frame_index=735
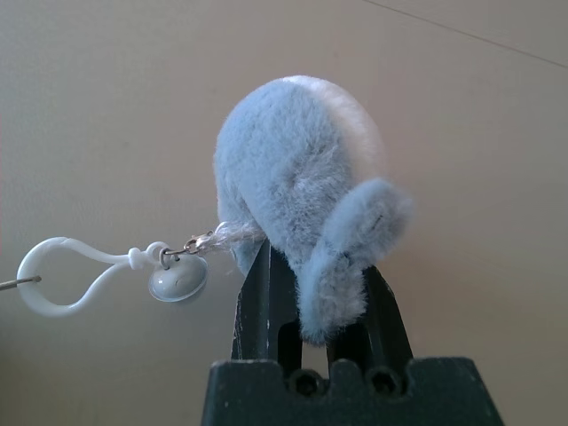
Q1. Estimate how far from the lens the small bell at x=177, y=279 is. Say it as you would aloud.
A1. fourteen centimetres

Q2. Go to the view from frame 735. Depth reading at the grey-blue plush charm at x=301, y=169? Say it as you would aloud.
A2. nine centimetres

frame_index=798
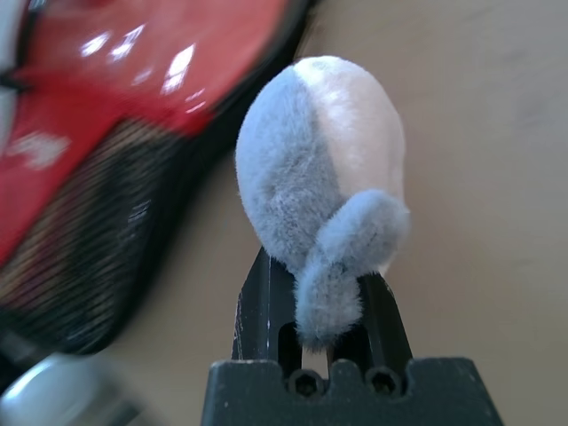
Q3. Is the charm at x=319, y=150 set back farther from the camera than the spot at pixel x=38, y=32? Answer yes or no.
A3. no

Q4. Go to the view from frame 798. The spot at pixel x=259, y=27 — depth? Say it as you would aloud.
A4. seventeen centimetres

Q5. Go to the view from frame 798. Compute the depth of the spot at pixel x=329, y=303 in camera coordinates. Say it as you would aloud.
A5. eight centimetres

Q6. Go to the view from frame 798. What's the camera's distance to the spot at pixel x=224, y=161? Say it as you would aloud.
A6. seventeen centimetres

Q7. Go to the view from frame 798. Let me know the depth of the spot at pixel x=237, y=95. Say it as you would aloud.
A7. sixteen centimetres

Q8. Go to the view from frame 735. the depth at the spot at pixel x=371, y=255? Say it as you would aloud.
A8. eight centimetres

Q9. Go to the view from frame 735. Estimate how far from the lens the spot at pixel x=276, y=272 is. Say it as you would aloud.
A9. nine centimetres

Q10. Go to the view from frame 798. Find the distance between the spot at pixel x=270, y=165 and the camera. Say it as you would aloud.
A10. nine centimetres

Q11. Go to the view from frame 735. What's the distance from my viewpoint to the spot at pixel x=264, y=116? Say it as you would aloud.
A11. ten centimetres

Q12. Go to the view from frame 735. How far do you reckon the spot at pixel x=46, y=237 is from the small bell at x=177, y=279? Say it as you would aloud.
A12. six centimetres

